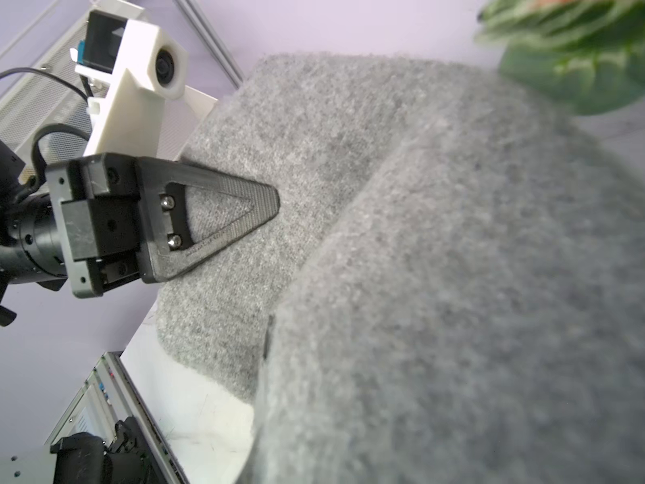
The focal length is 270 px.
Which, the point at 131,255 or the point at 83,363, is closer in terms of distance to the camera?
the point at 131,255

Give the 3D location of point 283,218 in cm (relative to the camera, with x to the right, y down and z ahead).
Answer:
(-2.3, -1.2, 15.0)

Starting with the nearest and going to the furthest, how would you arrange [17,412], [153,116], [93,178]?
[93,178], [153,116], [17,412]

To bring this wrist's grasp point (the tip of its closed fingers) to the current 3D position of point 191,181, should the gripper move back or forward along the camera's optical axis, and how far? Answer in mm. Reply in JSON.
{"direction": "forward", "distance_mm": 54}

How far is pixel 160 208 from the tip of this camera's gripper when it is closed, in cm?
12.3

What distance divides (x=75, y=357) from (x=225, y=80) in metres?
0.720

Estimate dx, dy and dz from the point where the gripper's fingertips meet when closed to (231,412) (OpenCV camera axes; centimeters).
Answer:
(-13.9, 20.2, 32.6)

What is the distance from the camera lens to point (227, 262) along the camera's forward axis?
15.4 centimetres

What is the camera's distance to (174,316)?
16.2 centimetres

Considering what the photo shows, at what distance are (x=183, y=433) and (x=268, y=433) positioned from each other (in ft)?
1.663

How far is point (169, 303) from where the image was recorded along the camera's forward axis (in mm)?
165

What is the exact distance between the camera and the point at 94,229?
132 mm

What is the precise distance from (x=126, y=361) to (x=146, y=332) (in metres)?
0.070

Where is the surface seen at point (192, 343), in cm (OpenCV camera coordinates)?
(-7.9, 5.7, 15.9)

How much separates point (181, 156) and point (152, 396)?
1.750 ft

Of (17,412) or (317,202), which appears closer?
(317,202)

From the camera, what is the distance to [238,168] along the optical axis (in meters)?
0.157

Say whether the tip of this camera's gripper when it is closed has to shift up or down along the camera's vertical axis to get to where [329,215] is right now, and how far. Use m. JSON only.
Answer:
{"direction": "up", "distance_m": 0.062}

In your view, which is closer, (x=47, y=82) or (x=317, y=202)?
(x=317, y=202)

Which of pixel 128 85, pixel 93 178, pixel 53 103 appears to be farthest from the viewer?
pixel 53 103

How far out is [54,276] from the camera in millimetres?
178

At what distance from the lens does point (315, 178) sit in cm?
14.5

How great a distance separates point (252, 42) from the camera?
595mm

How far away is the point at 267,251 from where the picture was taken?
0.150m

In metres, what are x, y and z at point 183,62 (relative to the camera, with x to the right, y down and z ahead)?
(-0.093, -0.111, 0.172)

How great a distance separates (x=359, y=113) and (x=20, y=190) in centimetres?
21.8

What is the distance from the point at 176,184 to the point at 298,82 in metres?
0.091
